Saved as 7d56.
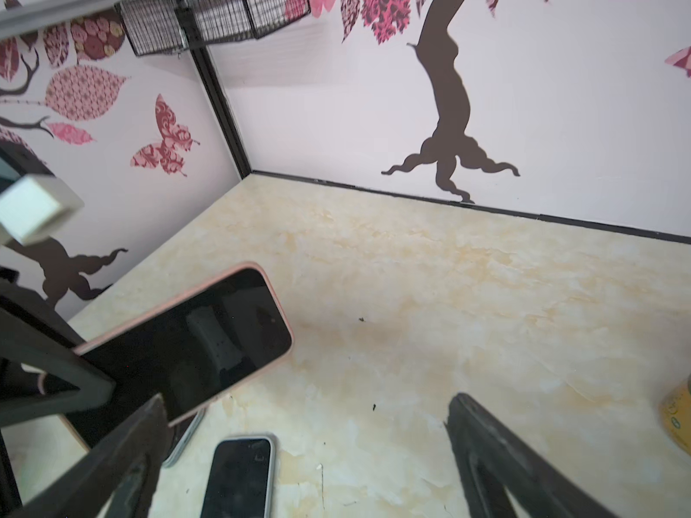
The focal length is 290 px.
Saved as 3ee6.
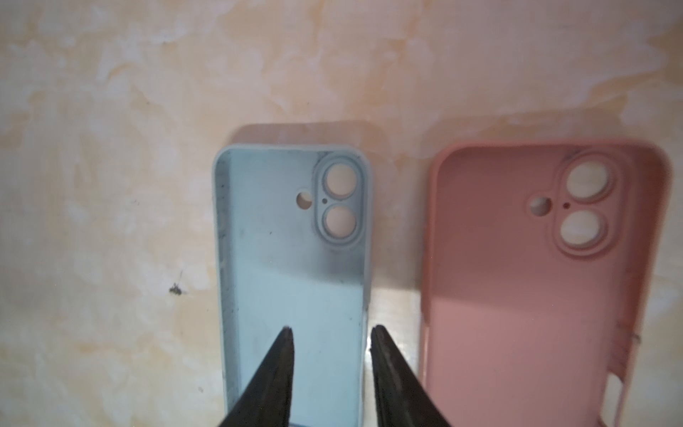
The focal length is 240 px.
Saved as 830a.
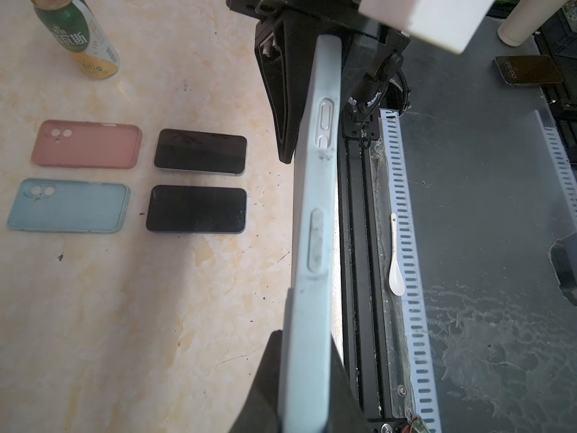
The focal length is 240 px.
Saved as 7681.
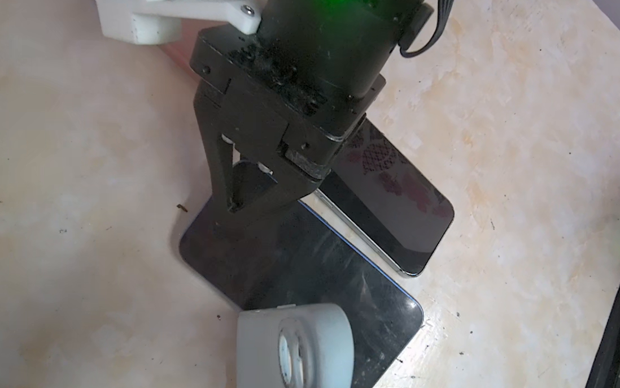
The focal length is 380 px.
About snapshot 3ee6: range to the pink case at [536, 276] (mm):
96
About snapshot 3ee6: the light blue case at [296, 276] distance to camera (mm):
117
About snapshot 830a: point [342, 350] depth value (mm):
359
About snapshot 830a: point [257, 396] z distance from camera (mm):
64
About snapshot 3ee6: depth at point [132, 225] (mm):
133
